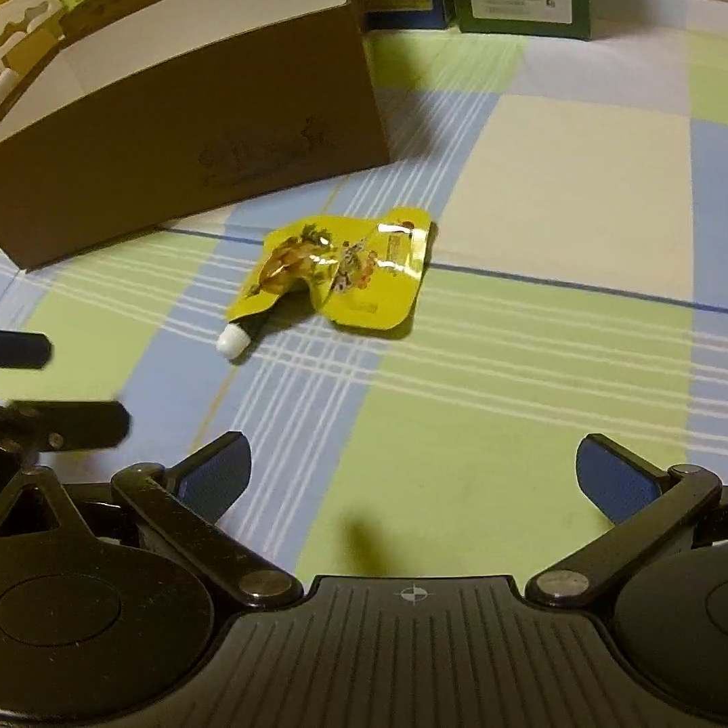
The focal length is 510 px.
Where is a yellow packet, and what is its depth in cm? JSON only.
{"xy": [359, 267], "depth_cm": 26.4}
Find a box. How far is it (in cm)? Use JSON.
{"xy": [231, 90], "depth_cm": 25.7}
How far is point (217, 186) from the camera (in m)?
0.312
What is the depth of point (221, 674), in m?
0.040
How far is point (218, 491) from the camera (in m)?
0.106
